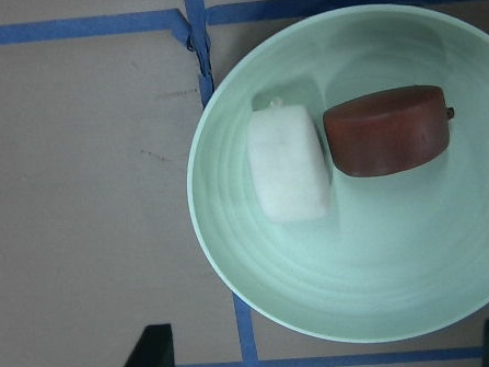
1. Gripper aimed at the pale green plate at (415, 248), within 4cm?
no
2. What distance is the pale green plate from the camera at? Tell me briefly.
Roughly 30.6cm.
